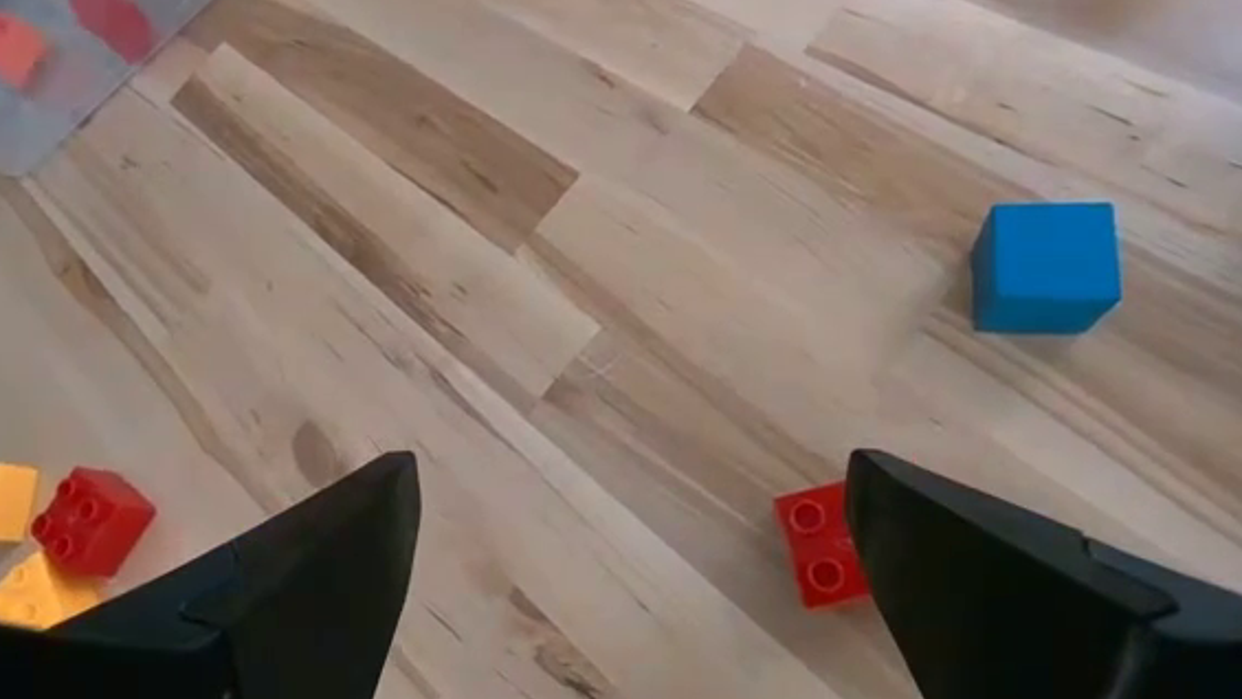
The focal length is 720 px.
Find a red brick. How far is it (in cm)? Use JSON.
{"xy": [816, 544], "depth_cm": 20.0}
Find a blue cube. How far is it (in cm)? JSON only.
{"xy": [1047, 267], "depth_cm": 19.5}
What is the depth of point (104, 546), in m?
0.28
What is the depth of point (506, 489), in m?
0.25
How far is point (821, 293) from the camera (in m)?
0.24
